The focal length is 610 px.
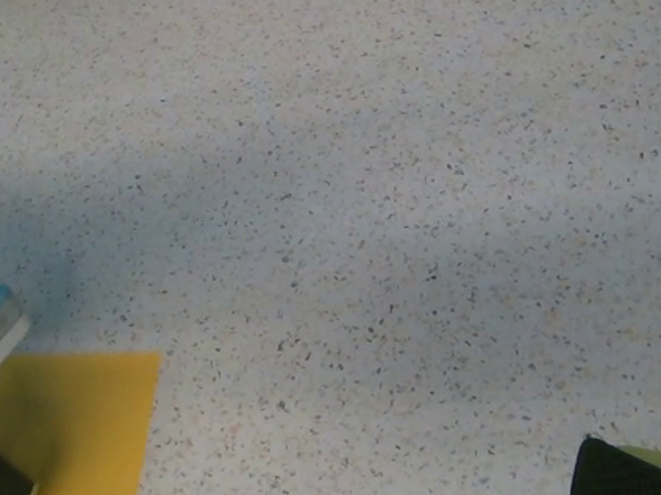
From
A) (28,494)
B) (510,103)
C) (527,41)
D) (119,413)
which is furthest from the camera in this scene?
(527,41)

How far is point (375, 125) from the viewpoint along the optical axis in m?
0.389

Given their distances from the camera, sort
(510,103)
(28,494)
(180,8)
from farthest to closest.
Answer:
(180,8) > (510,103) > (28,494)

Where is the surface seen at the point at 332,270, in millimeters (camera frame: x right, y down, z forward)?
(0, 13, 340)

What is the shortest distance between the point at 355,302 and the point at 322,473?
8.9 cm

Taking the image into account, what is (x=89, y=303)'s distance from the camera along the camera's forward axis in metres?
0.357

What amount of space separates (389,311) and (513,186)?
10.0cm

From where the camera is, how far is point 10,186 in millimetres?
424

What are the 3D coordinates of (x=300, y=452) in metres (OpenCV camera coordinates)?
(-0.014, 0.098, 0.291)

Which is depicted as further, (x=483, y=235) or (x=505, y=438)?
(x=483, y=235)

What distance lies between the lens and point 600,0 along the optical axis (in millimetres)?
409

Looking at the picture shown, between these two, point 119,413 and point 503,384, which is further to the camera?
point 119,413

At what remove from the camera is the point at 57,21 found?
52.3 centimetres

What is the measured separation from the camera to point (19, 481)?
260 millimetres

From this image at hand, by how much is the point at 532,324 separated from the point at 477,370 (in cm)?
3.6

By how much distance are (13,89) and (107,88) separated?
9.2 centimetres

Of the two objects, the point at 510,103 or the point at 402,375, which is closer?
the point at 402,375

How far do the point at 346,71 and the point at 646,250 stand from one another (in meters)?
0.216

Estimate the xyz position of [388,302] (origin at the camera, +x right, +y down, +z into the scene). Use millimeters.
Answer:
(30, 29, 324)

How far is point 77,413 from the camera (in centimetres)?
32.1

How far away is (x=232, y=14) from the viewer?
47.7cm

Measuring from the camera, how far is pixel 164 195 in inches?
15.37

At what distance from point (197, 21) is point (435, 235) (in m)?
0.277
